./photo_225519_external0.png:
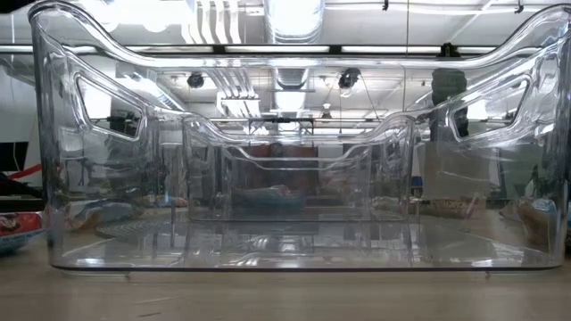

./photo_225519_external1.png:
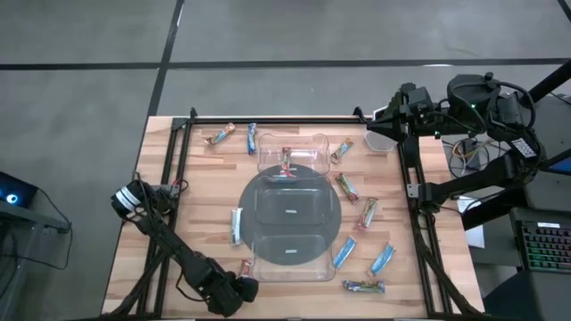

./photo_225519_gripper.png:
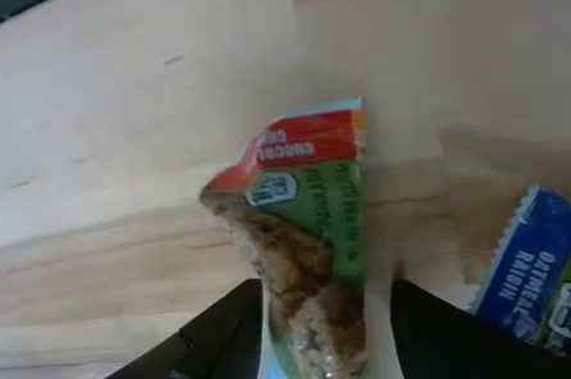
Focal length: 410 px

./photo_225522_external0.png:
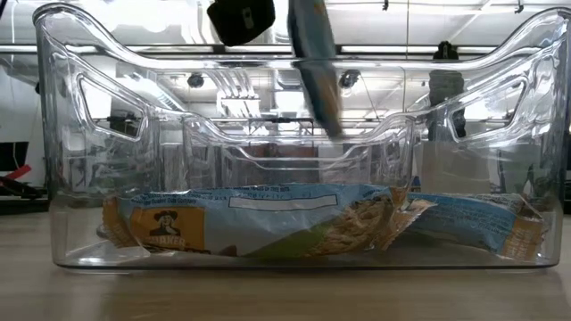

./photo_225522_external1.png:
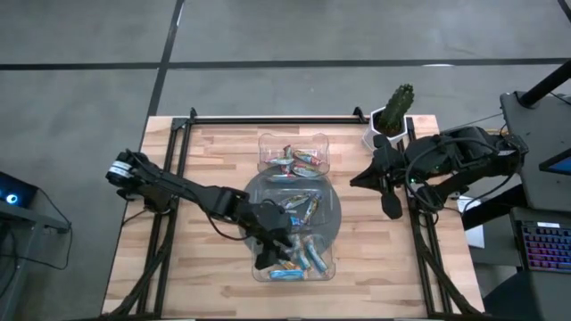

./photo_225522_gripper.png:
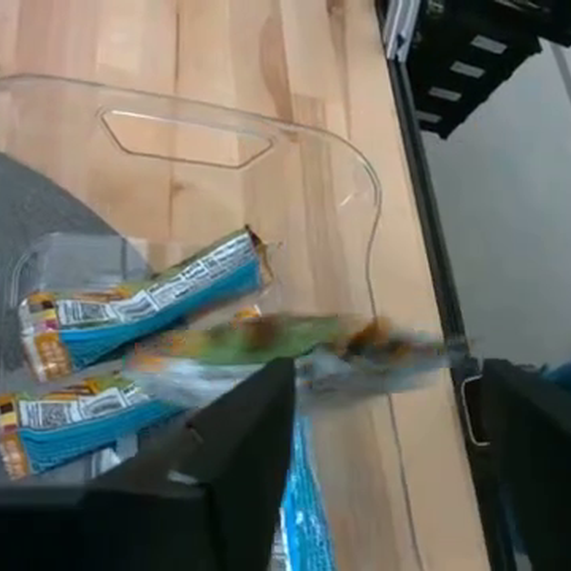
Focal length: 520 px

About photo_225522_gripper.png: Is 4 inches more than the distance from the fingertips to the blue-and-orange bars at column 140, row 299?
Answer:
Nope
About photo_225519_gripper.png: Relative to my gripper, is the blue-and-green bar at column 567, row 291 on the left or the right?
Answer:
right
